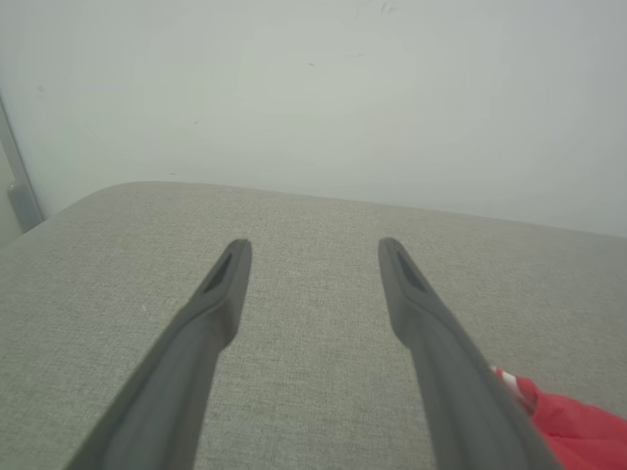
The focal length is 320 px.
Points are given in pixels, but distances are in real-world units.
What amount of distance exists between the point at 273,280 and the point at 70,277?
0.18 m

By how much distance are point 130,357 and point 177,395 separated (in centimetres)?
19.9

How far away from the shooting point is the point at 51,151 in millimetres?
681

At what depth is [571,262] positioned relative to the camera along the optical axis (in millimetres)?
360

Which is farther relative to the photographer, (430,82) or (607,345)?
(430,82)

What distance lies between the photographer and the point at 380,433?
193mm

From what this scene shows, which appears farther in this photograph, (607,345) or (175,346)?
(607,345)

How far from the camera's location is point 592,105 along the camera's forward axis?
506 mm

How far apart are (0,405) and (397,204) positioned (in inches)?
23.19

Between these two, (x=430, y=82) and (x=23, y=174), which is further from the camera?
(x=23, y=174)

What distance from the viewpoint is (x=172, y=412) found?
0.06 m

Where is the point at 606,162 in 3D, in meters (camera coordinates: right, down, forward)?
(0.537, -0.133, 0.552)

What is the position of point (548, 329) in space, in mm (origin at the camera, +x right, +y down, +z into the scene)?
(199, 81, 265)

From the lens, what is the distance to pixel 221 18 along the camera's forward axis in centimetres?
50.6

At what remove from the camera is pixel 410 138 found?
568mm

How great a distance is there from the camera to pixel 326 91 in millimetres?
543

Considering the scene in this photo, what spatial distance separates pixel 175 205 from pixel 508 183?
0.57m
